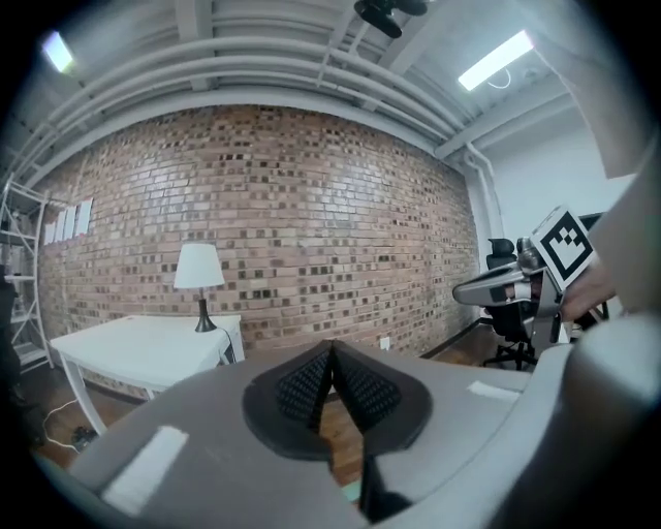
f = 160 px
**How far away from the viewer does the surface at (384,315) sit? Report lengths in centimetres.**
approx. 115.0 centimetres

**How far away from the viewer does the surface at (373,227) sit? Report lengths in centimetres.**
approx. 115.6 centimetres

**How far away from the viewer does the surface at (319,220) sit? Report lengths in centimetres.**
approx. 101.1 centimetres

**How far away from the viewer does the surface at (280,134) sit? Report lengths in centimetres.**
approx. 93.8 centimetres

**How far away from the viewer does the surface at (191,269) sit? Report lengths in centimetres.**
approx. 47.9 centimetres

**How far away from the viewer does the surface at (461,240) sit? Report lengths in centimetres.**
approx. 163.9 centimetres

